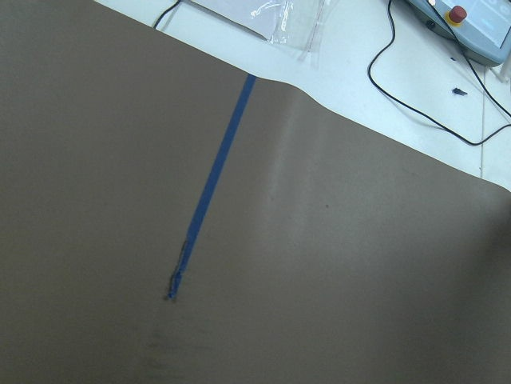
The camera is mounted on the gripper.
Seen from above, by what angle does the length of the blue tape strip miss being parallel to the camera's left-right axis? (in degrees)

73°

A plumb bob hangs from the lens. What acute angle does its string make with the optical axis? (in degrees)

26°

